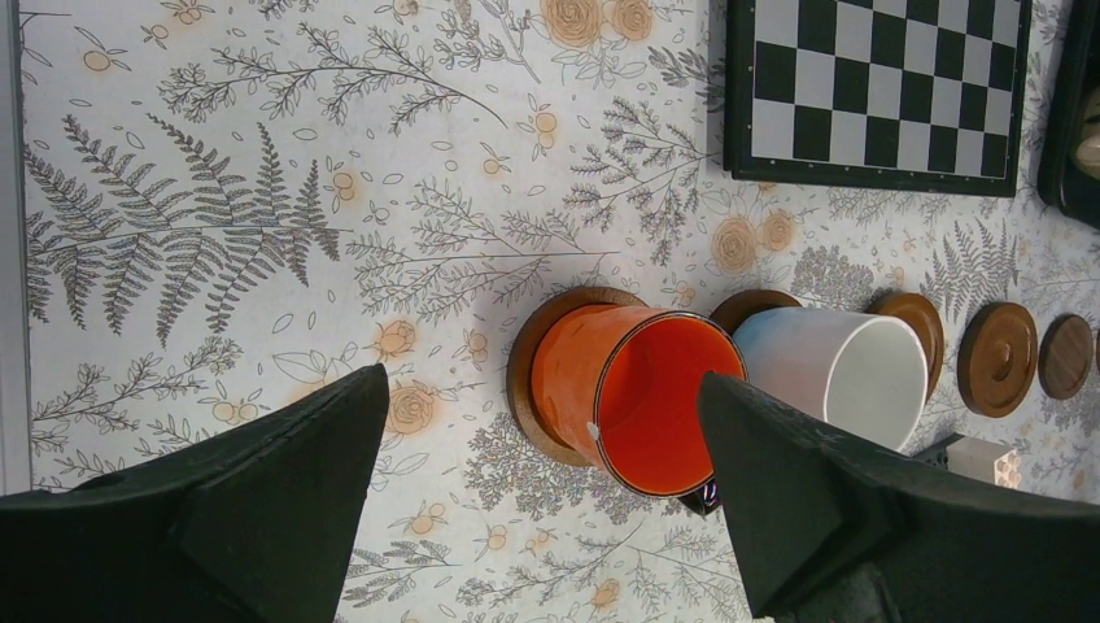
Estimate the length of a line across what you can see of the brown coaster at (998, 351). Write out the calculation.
Real size ≈ 10.7 cm
Edge pixels: (990, 415), (1006, 302)
Size in the image = √((1006 − 990)² + (415 − 302)²) = 114 px
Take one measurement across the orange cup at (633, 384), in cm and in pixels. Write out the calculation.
Real size ≈ 7.5 cm
Edge pixels: (605, 468), (659, 309)
Size in the image = √((659 − 605)² + (468 − 309)²) = 168 px
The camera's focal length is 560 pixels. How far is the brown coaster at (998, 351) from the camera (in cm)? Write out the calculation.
Distance from the camera = focal length × real size / size in the image = 560 × 10.7 / 114 = 52.6 cm
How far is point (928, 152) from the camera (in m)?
0.427
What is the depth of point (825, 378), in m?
0.296
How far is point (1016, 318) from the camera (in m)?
0.517
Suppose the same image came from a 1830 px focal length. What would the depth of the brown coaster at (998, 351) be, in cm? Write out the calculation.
Distance from the camera = focal length × real size / size in the image = 1830 × 10.7 / 114 = 171.8 cm
